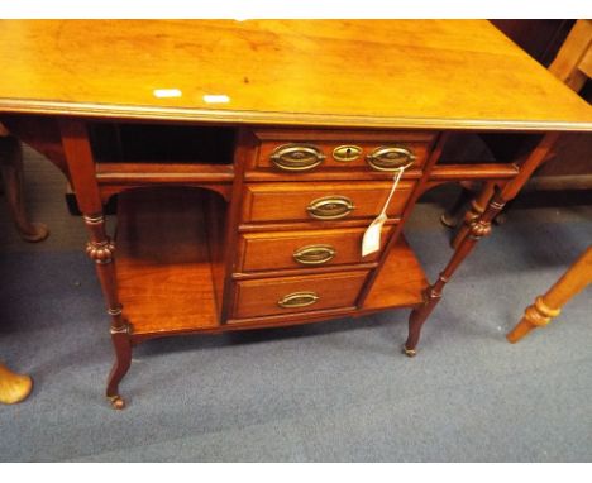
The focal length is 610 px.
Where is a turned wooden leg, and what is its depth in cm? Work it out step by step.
Position in the image: (474, 234)
Endpoints: (404, 350), (550, 133)
Size in the image = √((550 - 404)² + (350 - 133)²) = 262 px
True size ≈ 59.4 cm
Depth = focal length · true size / size in the image = 610 · 59.4 / 262 = 138.3 cm
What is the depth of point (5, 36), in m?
1.039
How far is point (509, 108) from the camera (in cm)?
114.2
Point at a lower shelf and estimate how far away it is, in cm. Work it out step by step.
Position in the image: (187, 269)
Endpoints: (117, 257), (420, 300)
Size in the image = √((420 - 117)² + (300 - 257)²) = 306 px
True size ≈ 78.1 cm
Depth = focal length · true size / size in the image = 610 · 78.1 / 306 = 155.7 cm
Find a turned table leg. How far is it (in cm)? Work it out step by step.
Position in the image: (99, 245)
Endpoints: (71, 119), (124, 405)
Size in the image = √((124 - 71)² + (405 - 119)²) = 291 px
True size ≈ 52.4 cm
Depth = focal length · true size / size in the image = 610 · 52.4 / 291 = 109.8 cm
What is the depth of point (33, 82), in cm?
95.9
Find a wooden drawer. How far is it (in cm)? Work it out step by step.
Position in the image: (335, 149)
Endpoints: (251, 159), (430, 147)
Size in the image = √((430 - 251)² + (159 - 147)²) = 179 px
True size ≈ 32.5 cm
Depth = focal length · true size / size in the image = 610 · 32.5 / 179 = 110.8 cm
